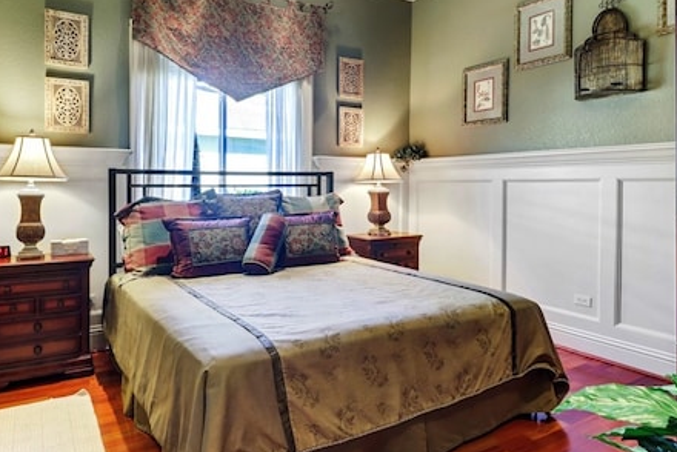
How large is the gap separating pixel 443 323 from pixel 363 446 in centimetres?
60

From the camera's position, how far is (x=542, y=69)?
3668 mm

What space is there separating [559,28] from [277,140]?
7.42ft

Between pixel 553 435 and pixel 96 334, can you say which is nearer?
pixel 553 435

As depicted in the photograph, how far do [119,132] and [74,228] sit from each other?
74 cm

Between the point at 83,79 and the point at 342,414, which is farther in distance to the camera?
the point at 83,79

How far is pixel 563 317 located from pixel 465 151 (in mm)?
1549

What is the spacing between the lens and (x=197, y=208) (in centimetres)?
310

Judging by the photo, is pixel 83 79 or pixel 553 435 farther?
pixel 83 79

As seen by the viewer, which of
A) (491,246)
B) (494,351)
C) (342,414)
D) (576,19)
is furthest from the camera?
(491,246)

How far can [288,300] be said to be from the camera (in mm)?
2286

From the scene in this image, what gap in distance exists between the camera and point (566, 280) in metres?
3.59

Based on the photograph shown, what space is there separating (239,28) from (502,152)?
7.70ft

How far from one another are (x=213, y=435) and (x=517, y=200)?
10.0ft

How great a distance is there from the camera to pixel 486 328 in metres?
2.24

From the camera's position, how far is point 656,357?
3116mm

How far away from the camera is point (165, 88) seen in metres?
3.36

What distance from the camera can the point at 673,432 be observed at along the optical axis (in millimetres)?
894

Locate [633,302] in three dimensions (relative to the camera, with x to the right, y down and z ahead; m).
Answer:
(1.84, 0.47, 3.23)

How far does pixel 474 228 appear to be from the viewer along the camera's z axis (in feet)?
13.7

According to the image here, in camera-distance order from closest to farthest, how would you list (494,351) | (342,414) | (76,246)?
(342,414)
(494,351)
(76,246)

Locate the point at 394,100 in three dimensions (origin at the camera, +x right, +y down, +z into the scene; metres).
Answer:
(0.54, -1.24, 4.66)

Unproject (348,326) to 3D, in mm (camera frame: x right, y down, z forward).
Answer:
(32, 395, 1917)
